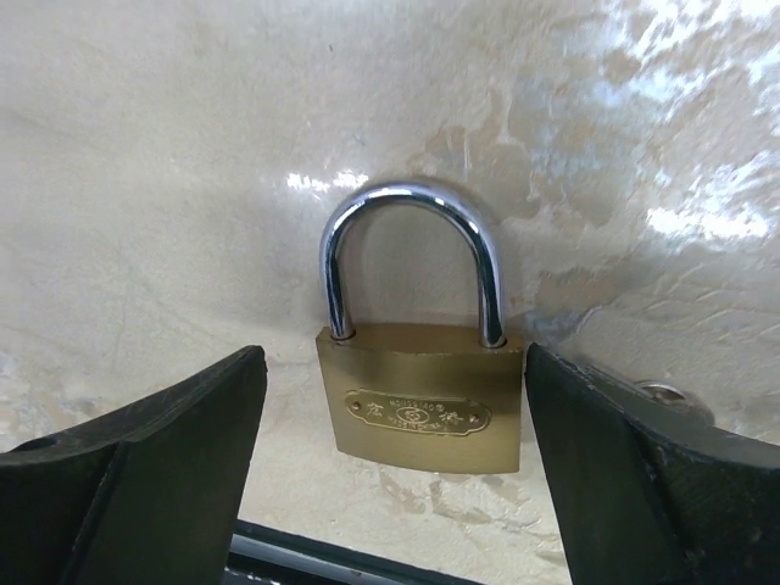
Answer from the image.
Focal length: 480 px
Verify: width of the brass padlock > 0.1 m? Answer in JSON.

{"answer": false}

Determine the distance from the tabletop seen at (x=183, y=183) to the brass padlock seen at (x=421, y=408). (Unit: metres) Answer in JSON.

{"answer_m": 0.107}

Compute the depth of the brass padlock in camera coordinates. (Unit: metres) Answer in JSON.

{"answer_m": 0.155}

